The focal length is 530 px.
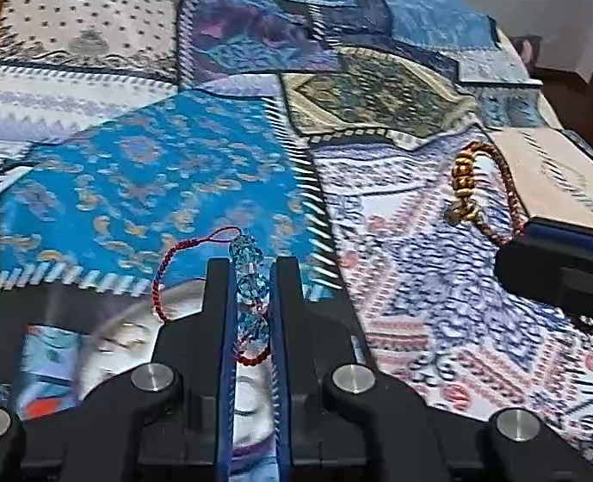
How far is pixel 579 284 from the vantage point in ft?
0.437

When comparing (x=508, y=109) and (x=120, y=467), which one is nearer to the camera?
(x=120, y=467)

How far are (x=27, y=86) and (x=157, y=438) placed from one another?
0.542m

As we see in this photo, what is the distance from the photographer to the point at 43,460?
0.069 m

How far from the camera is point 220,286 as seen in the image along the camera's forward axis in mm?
111

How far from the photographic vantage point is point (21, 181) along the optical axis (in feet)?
1.029

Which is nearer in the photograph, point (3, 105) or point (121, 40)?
point (3, 105)

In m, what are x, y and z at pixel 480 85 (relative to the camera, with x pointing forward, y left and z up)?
(0.693, -0.264, 0.210)

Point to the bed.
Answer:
[428,191]

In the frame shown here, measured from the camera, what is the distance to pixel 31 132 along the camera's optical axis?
483 millimetres

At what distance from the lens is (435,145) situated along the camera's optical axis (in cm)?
45.2

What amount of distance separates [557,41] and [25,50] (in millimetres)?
2193

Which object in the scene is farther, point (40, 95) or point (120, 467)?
point (40, 95)

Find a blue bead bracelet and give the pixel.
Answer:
[249, 277]

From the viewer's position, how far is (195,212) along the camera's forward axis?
0.355m

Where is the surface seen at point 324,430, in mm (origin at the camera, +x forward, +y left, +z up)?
(78, -5, -30)

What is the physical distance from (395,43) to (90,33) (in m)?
0.427

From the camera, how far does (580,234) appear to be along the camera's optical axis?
0.149 m

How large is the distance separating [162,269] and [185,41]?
0.392m
